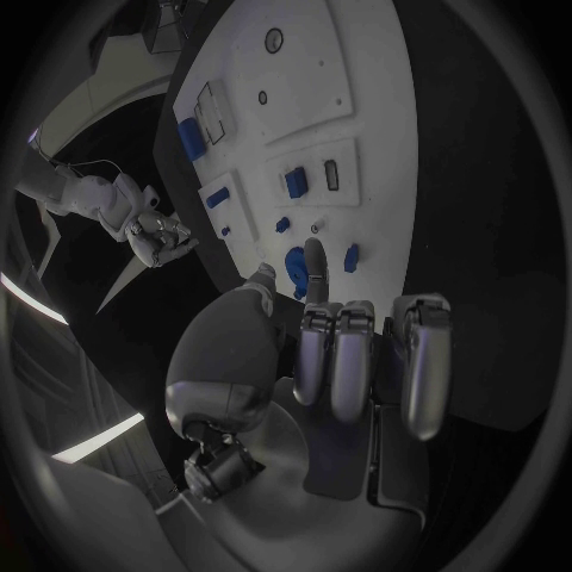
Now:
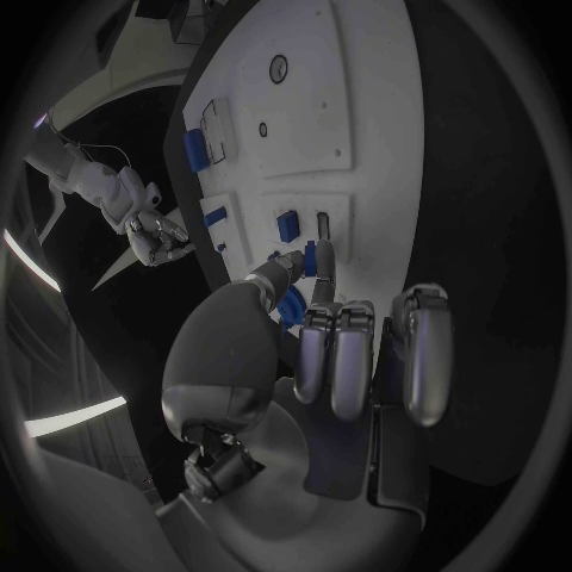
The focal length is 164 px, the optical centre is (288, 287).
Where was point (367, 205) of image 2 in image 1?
[371, 145]
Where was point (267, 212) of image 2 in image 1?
[272, 178]
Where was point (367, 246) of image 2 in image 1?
[376, 185]
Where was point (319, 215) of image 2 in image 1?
[327, 163]
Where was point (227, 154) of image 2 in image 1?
[226, 130]
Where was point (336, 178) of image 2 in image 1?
[339, 126]
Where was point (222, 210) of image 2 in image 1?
[224, 190]
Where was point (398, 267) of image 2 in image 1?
[408, 199]
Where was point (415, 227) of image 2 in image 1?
[418, 156]
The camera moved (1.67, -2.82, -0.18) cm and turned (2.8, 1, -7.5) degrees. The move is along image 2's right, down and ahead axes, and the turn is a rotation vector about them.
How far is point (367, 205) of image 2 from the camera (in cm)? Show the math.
Match in image 1: (371, 145)
Lens distortion: too large to triangulate
Estimated depth ≈ 11.4 cm
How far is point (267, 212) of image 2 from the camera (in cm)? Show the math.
Match in image 1: (272, 178)
Lens distortion: too large to triangulate
Estimated depth ≈ 19.0 cm
